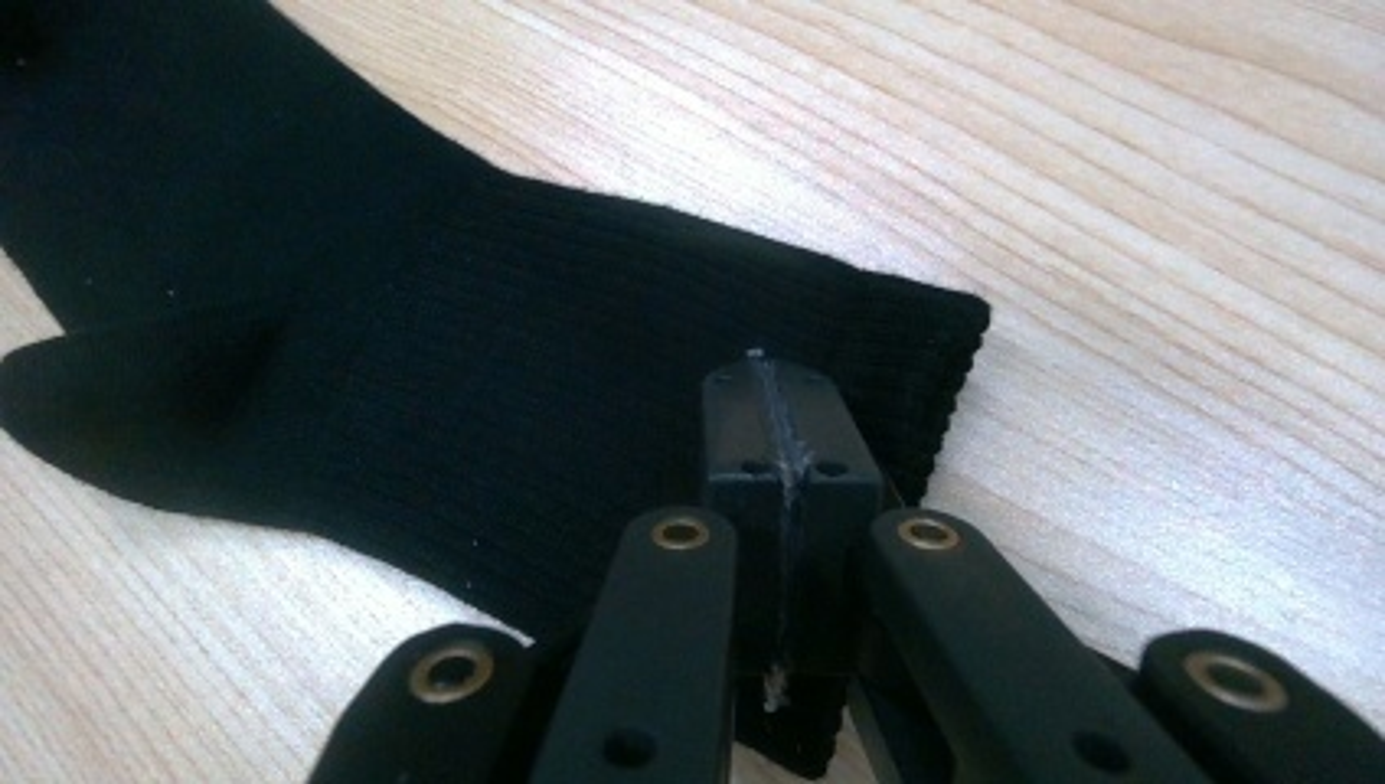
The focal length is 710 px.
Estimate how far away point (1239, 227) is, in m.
0.119
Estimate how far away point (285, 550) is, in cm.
11.9
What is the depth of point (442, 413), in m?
0.107
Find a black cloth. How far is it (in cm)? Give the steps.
Pixel: (383, 357)
Opposite edges: (346, 544), (493, 166)
Span in pixels = sqrt((493 - 346)**2 + (544 - 166)**2) = 406 px
True span ~ 7.2 cm
Distance = focal length * true span / span in pixels = 710 * 7.2 / 406 = 12.6 cm
